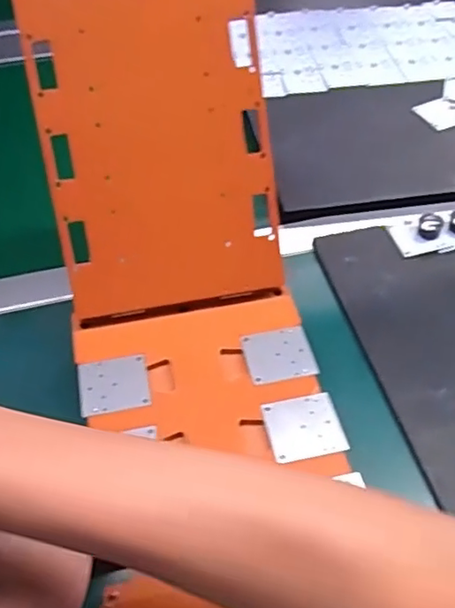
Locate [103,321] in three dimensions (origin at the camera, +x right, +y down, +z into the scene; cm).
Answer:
(-9.3, 1.3, 43.7)

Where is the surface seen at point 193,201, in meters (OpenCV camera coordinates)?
(-0.025, -0.075, 0.430)

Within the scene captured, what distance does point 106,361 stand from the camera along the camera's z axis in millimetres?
418

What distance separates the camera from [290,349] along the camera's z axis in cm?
42.7

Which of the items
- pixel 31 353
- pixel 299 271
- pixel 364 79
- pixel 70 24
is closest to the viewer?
pixel 70 24

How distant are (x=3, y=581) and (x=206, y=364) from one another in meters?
0.19

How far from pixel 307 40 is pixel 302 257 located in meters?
0.34

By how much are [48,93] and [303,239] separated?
252 millimetres

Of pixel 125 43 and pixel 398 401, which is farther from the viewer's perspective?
pixel 398 401

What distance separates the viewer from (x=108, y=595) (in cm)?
31.9

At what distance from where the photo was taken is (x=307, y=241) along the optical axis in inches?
21.19

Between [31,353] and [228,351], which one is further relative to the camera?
[31,353]

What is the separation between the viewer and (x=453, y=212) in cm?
54.3

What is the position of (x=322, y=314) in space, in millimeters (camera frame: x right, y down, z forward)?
(79, 9, 484)

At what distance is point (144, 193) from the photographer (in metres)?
0.42

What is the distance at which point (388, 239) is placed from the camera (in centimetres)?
54.0

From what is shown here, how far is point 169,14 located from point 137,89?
5.3 cm

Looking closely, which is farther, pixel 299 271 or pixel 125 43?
pixel 299 271

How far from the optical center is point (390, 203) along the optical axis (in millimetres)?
565

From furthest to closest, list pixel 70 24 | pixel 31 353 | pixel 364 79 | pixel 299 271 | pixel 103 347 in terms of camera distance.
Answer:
1. pixel 364 79
2. pixel 31 353
3. pixel 299 271
4. pixel 103 347
5. pixel 70 24

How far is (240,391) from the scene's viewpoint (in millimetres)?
405

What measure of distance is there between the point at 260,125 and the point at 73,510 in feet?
0.99

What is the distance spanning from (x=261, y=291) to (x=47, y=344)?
0.24 m
